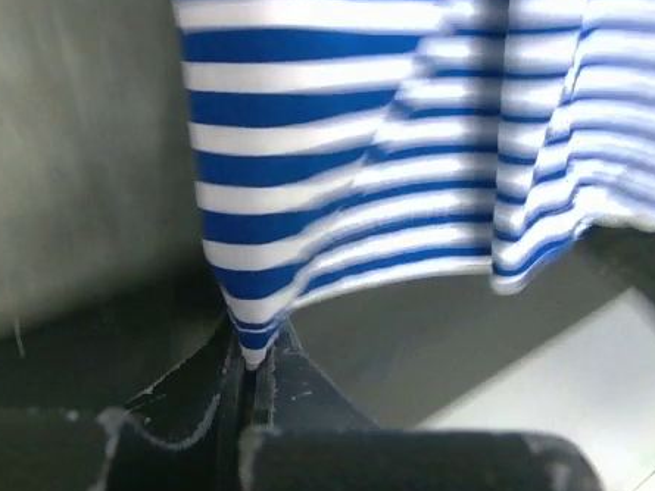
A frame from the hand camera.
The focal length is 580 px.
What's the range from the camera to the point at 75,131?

Maybe 10.5 centimeters.

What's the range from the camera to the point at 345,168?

Maybe 12.0 centimeters.

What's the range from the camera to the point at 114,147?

Maybe 11.1 centimeters.

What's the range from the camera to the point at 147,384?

Maybe 14.3 centimeters.

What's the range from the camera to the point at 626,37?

Maybe 14.9 centimeters.

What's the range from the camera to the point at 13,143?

Maybe 9.9 centimeters.

